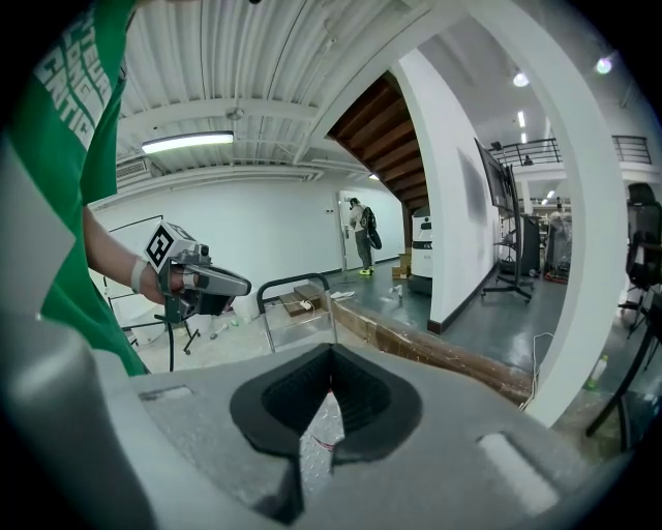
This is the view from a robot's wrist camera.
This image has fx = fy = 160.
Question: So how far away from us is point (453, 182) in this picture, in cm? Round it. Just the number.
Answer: 99

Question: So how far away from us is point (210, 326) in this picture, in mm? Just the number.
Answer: 2072

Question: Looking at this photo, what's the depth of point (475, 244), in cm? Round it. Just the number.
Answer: 133

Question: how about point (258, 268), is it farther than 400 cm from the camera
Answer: No.

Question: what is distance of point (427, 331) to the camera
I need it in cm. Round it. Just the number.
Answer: 108

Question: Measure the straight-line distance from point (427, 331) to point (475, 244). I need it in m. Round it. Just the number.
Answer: 1.12

